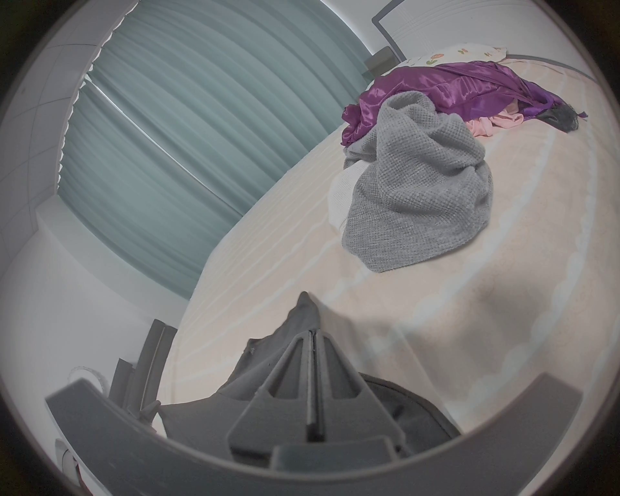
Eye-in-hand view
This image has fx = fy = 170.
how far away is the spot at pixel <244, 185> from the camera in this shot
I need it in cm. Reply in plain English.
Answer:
The distance between the lens and the spot at pixel <244, 185> is 128.0 cm.
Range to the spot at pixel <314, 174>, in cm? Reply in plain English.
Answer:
The spot at pixel <314, 174> lies at roughly 51.6 cm from the camera.
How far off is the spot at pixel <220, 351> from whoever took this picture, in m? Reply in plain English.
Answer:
Relative to the camera, the spot at pixel <220, 351> sits at a depth of 0.281 m.
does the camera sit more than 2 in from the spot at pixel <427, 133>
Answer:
Yes.
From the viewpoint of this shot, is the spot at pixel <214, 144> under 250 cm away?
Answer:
Yes.
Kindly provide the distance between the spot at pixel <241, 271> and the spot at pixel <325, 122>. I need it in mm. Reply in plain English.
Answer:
The distance separating the spot at pixel <241, 271> and the spot at pixel <325, 122> is roughly 1253 mm.
